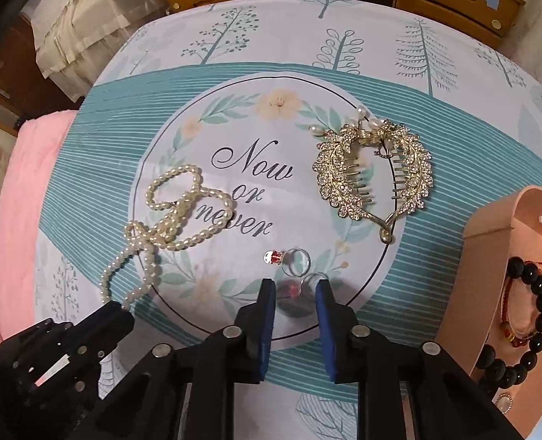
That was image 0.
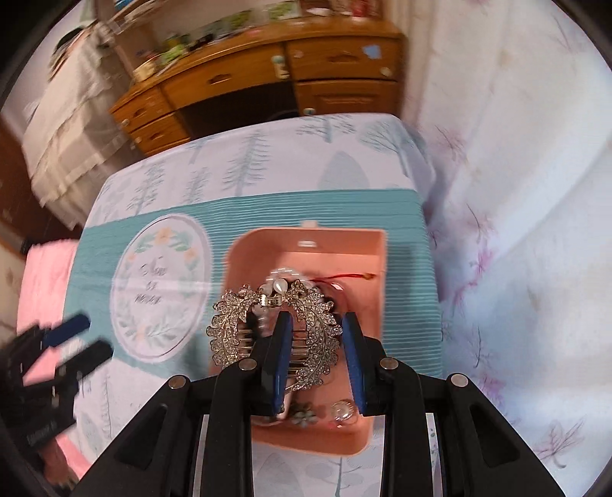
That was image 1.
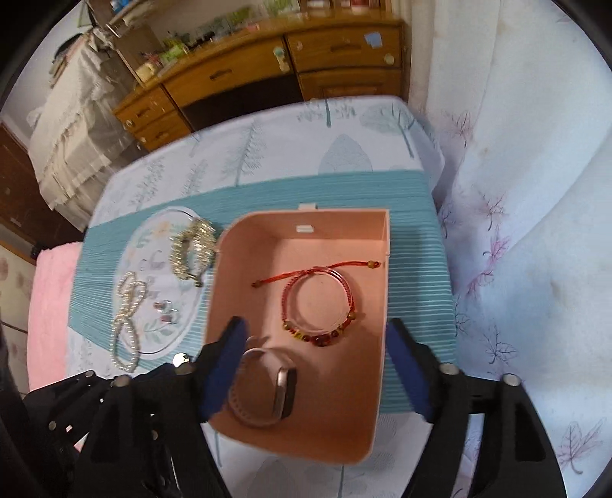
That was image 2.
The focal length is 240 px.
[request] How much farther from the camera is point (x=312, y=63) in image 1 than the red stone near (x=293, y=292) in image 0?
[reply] 39.7 cm.
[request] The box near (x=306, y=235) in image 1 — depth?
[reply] About 20.3 cm.
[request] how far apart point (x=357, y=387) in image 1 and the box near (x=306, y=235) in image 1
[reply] About 14.7 cm.
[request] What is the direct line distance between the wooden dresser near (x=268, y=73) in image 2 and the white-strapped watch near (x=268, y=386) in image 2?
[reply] About 83.2 cm.
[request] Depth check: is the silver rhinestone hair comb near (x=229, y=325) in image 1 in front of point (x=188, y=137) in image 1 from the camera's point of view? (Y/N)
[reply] Y.
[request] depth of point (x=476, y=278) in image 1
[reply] About 27.8 cm.
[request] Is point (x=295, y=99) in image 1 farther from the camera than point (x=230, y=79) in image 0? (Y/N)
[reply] Y.
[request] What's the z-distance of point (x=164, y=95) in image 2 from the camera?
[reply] About 58.6 cm.
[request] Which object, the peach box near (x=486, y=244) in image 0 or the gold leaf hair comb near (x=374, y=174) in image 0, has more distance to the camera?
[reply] The gold leaf hair comb.
